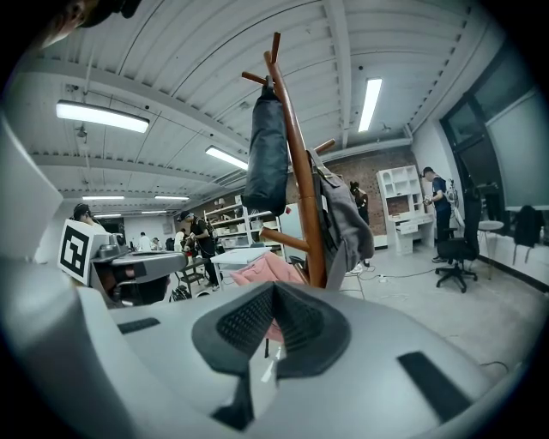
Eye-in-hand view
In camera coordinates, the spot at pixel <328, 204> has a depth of 0.2 m.
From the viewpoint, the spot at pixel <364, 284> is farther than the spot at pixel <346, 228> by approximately 1.3 m.
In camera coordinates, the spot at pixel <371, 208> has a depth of 2.6 m.
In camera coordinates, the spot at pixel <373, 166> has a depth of 2.5 m.
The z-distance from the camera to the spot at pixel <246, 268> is 1.0 m.
